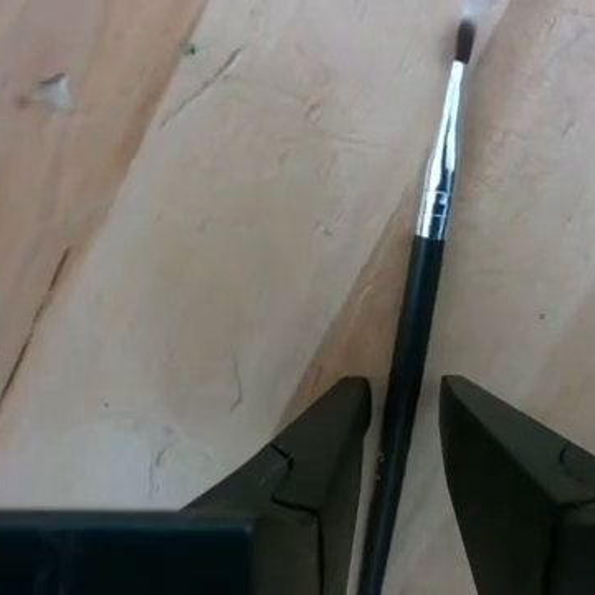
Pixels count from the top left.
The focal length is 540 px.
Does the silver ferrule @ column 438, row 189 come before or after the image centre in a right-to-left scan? before
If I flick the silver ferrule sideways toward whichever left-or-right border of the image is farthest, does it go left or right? left
